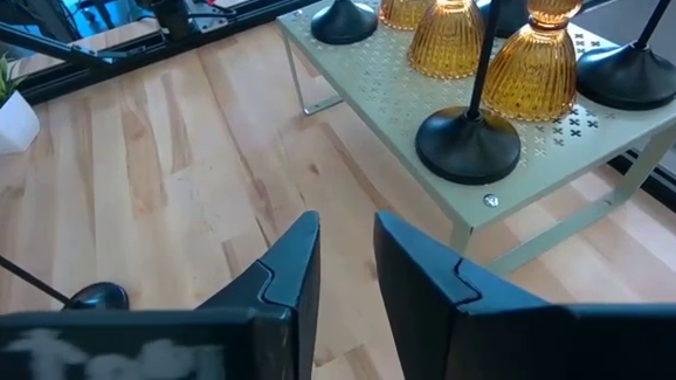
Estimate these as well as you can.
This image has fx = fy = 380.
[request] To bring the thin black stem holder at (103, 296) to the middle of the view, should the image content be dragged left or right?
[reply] Right
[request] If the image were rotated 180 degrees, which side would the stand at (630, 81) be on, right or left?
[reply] Left
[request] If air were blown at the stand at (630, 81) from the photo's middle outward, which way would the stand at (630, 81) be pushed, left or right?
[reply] Right
